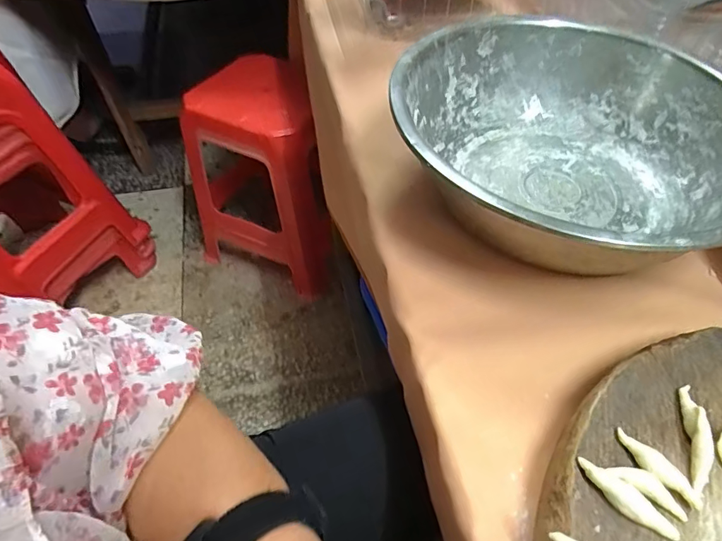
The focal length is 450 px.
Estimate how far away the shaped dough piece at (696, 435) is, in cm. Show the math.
Opposite edges: (684, 385), (701, 499)
True size ≈ 6.9 cm
Size in pixels = √((701 - 684)² + (499 - 385)²) = 115 px
Distance from the camera = focal length · true size / size in pixels = 450 · 6.9 / 115 = 27.0 cm
